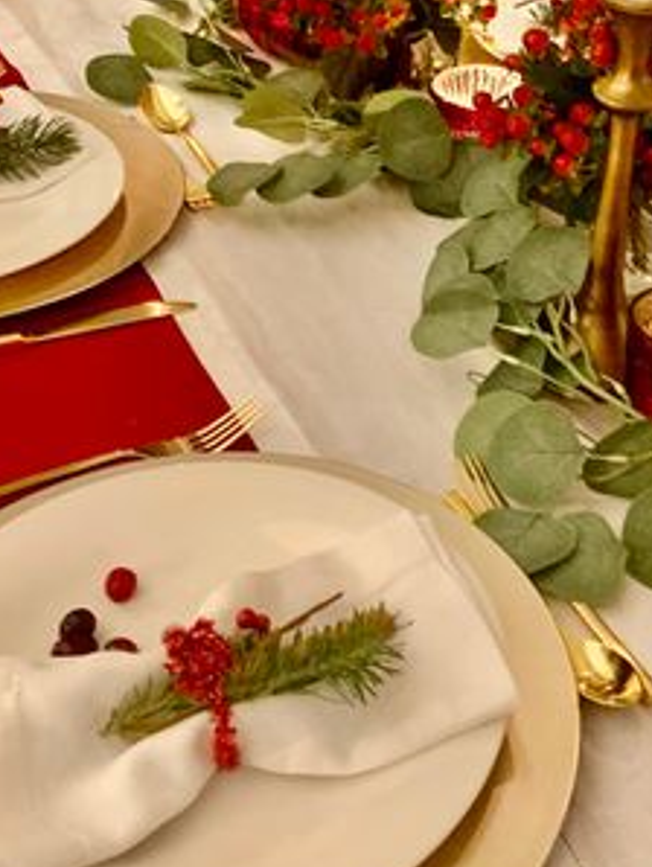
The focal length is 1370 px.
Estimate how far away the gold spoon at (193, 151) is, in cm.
104.5
